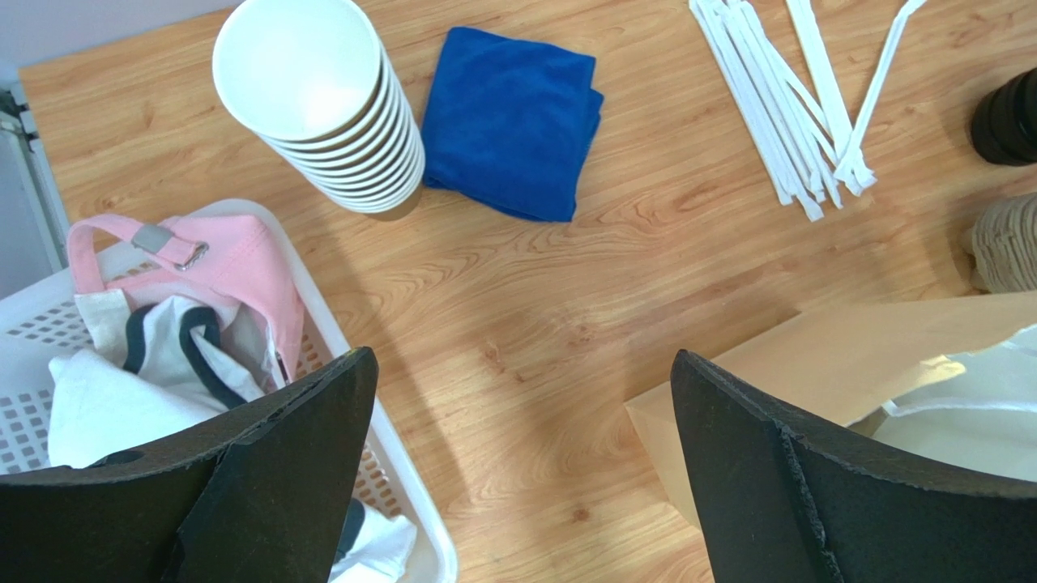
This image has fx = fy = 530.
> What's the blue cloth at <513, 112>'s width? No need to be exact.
Measured across, the blue cloth at <513, 112> comes to 16 cm.
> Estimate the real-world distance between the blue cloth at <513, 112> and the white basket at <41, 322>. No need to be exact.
The estimated distance from the white basket at <41, 322> to the blue cloth at <513, 112> is 42 cm.
